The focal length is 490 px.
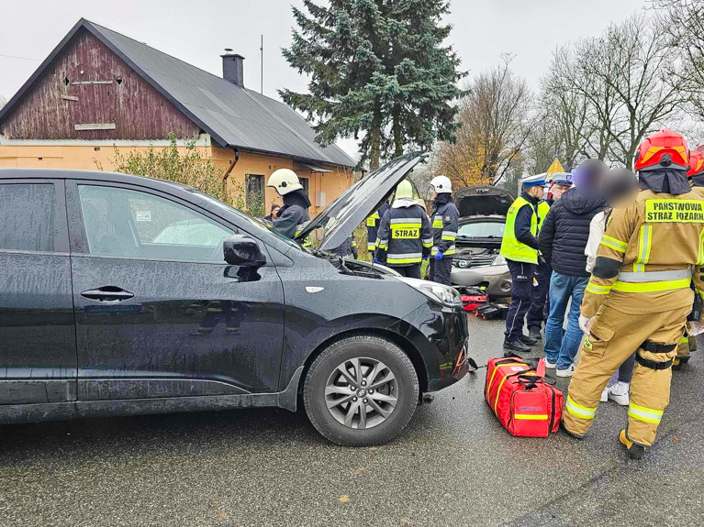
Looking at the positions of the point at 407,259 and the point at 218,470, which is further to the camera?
the point at 407,259

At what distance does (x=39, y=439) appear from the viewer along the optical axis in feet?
10.7

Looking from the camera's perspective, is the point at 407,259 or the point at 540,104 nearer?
the point at 407,259

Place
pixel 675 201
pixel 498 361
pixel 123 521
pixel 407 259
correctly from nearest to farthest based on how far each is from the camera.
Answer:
1. pixel 123 521
2. pixel 675 201
3. pixel 498 361
4. pixel 407 259

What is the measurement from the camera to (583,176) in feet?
14.6

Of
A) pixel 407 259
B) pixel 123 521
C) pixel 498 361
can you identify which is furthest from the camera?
pixel 407 259

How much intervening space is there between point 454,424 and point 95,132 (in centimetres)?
1906

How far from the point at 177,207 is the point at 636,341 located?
2995 mm

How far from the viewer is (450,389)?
425cm

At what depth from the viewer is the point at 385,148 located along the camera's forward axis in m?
18.2

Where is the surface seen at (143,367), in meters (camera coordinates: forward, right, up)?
(2.90, -1.23, -0.61)

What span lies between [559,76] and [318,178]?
17.0 meters

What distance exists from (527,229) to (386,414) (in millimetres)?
2796

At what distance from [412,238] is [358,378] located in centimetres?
297

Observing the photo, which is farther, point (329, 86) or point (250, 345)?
point (329, 86)

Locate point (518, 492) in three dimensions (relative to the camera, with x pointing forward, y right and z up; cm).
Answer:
(273, 92, -127)

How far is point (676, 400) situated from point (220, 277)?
3.76m

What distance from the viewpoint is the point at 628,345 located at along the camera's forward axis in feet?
10.2

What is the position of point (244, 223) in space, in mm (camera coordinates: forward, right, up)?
(3135, -685, 258)

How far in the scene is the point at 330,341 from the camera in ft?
10.3

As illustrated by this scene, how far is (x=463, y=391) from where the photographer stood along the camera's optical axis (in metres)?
4.18

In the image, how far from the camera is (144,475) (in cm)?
286

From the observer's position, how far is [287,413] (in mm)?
3719
